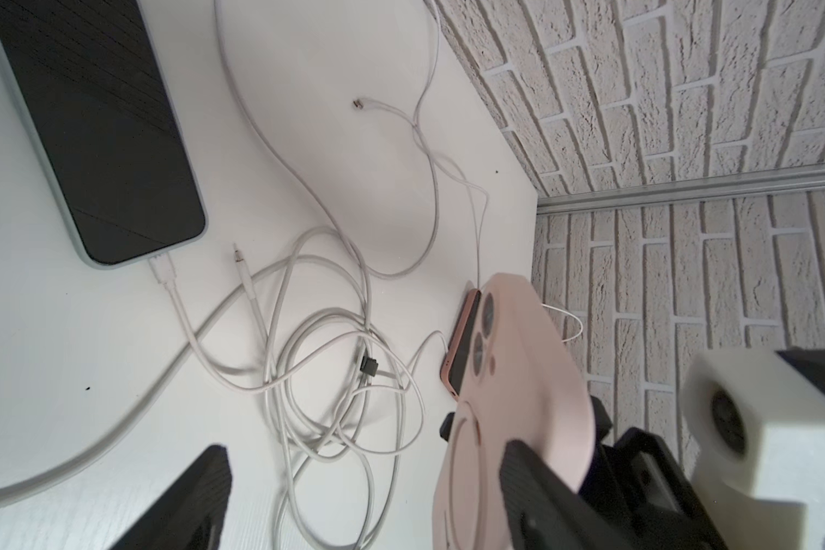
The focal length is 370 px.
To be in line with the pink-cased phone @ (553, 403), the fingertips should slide 4.7 centimeters right.
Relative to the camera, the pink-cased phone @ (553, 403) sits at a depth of 9.3 centimeters.
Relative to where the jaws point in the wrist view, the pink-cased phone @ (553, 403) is 1.3 centimeters up.
